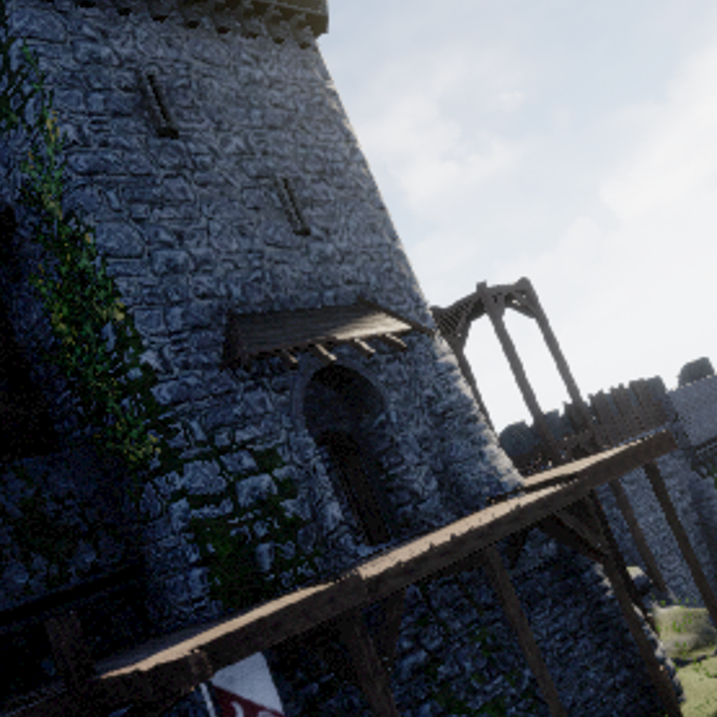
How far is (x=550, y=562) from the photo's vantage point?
817 inches

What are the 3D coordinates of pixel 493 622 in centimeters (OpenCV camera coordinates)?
(279, 581, 1853)

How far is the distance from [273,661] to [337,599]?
2445 millimetres

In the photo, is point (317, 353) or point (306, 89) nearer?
point (317, 353)

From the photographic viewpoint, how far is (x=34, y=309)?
673 inches

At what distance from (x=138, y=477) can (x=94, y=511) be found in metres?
1.14

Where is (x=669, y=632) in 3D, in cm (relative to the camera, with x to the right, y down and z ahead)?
(905, 834, 2643)

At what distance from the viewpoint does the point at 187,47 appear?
1979 cm

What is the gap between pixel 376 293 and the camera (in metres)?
21.2

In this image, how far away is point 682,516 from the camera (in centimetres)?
3627

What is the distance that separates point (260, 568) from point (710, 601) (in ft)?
38.3

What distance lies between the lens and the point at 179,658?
9392mm

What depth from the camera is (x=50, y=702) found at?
10121 mm

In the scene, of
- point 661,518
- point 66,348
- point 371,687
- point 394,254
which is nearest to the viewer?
point 371,687

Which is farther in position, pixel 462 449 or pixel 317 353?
pixel 462 449

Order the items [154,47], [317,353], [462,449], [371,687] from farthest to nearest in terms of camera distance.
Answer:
[462,449], [154,47], [317,353], [371,687]

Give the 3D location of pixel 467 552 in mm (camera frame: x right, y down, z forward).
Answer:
(1802, 3469, 15016)

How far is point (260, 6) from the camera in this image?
72.6 feet

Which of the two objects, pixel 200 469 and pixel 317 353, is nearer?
pixel 200 469

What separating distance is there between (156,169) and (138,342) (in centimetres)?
426

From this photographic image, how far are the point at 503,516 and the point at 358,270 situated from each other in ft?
25.2

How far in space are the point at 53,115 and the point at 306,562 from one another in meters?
10.2

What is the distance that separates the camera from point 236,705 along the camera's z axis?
1067 centimetres
